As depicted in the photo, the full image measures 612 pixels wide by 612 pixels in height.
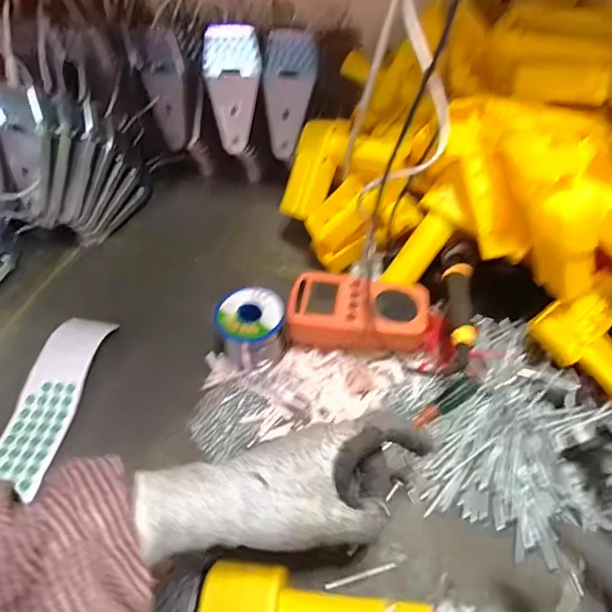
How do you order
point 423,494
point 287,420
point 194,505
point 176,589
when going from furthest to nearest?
point 287,420 > point 423,494 > point 176,589 > point 194,505

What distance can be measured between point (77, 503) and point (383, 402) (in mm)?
273

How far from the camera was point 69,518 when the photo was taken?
0.688 feet

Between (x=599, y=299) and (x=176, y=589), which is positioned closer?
(x=176, y=589)

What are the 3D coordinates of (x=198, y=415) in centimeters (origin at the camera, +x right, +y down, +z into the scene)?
(-10.1, 10.2, 42.6)

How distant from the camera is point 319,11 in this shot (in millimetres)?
601

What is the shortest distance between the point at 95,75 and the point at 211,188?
0.20m

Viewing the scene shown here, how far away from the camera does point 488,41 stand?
1.385 ft

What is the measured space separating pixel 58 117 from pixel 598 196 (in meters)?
0.52

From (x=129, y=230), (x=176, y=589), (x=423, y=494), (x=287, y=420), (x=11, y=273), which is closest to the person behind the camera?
(x=176, y=589)

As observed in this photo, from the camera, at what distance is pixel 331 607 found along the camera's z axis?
0.944 ft

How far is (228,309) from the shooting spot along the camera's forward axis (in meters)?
0.43

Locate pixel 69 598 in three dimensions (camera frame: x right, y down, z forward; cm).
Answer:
(-10.3, 12.7, 19.8)

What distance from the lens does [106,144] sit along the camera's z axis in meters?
0.55

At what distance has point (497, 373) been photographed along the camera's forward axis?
0.43m

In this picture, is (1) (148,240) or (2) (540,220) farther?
(1) (148,240)

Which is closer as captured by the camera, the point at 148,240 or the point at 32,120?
the point at 32,120

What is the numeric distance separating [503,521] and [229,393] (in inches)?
10.22

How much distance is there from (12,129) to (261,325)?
355mm

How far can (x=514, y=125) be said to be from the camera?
0.41 metres

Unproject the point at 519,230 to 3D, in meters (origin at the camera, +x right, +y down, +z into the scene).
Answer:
(0.192, -0.068, 0.410)

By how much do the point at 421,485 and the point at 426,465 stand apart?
0.02 metres

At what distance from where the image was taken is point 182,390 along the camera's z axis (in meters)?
0.52
